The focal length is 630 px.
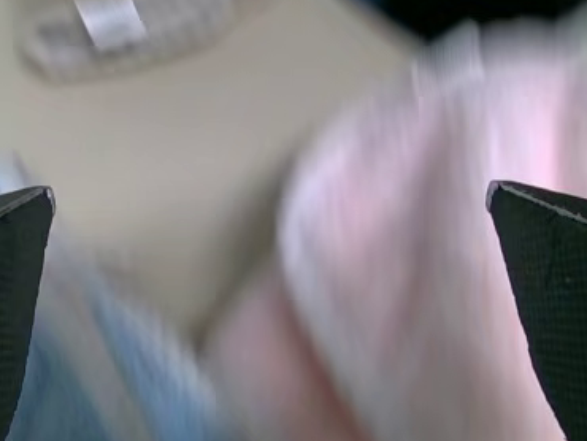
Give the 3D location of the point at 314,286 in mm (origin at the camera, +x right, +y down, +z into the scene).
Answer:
(5, 15, 148)

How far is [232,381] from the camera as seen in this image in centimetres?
17.3

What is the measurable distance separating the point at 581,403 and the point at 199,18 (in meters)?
0.284

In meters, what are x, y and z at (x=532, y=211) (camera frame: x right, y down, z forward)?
(0.034, -0.001, 0.097)

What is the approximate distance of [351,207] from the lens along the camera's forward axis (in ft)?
0.518

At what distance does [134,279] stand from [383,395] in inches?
3.93

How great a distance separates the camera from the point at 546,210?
94mm

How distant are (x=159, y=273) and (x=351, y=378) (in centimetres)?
8.9

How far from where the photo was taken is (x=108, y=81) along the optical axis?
0.959ft

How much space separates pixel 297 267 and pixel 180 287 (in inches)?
2.84

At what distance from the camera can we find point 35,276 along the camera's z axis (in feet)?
0.301

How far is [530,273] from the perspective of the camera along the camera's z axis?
9.8 centimetres

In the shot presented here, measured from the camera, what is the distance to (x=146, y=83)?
29.1 centimetres

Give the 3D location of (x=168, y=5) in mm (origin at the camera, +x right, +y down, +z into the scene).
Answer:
(-62, -108, 304)

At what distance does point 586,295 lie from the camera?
85 millimetres

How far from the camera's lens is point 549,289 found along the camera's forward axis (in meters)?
0.094
